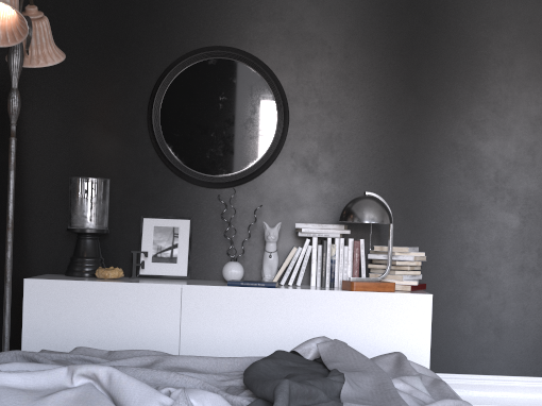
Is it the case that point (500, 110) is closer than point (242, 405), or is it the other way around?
point (242, 405)

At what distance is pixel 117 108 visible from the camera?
6.19 metres

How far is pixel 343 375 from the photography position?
3171 mm

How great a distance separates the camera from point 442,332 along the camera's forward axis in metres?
6.15

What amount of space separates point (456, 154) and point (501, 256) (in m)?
0.73

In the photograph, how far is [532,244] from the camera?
616 cm

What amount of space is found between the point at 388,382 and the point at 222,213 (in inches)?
106

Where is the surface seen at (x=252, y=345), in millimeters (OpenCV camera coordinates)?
(-109, 839, 5494)

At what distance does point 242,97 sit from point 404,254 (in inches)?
57.8

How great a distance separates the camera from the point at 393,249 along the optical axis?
5.75 m

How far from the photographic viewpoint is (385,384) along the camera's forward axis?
10.6ft

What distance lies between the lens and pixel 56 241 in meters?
6.17

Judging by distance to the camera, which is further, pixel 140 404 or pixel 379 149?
pixel 379 149

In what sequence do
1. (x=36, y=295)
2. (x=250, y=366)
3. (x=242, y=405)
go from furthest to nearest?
(x=36, y=295) > (x=250, y=366) > (x=242, y=405)

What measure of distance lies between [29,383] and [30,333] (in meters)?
2.94

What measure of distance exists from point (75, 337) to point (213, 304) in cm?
83

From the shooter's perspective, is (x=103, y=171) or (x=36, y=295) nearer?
(x=36, y=295)

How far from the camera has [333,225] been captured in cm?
583

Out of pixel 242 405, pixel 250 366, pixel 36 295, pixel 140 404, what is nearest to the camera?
pixel 140 404

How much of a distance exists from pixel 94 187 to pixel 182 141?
662 millimetres

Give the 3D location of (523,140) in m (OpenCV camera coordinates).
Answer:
(1.65, -0.41, 6.18)

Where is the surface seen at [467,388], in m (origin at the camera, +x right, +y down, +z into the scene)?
(1.28, 1.21, 6.11)

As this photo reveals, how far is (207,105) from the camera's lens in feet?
20.2
